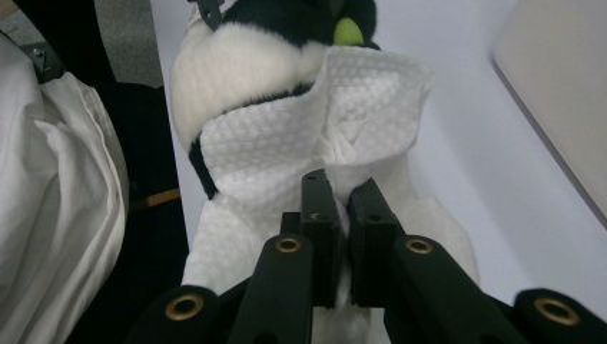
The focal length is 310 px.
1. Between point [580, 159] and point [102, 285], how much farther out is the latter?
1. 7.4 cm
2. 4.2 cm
2.
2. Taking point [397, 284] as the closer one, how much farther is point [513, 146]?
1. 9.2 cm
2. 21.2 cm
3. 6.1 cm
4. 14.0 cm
2.
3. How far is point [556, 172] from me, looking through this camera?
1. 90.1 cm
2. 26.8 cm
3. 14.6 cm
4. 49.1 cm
2.
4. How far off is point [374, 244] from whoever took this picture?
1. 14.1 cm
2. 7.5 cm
2.
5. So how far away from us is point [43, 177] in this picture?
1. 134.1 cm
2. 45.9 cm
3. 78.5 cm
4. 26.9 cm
4.
